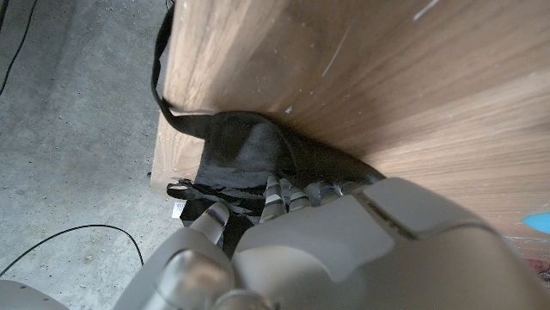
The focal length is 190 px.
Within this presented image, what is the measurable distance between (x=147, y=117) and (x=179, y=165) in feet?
2.497

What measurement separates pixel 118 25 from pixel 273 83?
119.8cm

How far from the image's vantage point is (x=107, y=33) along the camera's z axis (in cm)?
86.4

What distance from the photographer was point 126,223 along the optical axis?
0.778 metres

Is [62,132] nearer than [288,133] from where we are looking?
No

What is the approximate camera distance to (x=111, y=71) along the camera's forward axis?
84.5 cm

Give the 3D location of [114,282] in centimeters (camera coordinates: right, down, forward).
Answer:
(-59.5, 42.6, 72.9)

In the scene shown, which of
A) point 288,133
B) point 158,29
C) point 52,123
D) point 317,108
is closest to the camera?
point 317,108

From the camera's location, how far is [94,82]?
80.8 centimetres

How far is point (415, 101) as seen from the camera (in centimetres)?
8.6

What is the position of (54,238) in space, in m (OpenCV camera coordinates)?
(-0.757, 0.253, 0.669)

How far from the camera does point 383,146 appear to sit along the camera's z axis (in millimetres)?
126

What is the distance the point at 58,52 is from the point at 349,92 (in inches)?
46.10

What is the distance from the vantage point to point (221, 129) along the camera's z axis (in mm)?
134

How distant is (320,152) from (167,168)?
0.287 m

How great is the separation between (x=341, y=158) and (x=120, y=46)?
3.796ft

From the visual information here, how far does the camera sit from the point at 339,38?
68 mm

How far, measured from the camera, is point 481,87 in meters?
0.074

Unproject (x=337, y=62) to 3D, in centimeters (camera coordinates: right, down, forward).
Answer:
(2.7, -3.6, 7.7)

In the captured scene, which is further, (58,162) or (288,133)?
(58,162)

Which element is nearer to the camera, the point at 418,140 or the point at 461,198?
the point at 418,140

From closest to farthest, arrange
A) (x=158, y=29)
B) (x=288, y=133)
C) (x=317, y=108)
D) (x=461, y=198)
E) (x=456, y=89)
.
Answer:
(x=456, y=89) < (x=317, y=108) < (x=288, y=133) < (x=461, y=198) < (x=158, y=29)

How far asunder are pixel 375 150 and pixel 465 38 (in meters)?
0.078
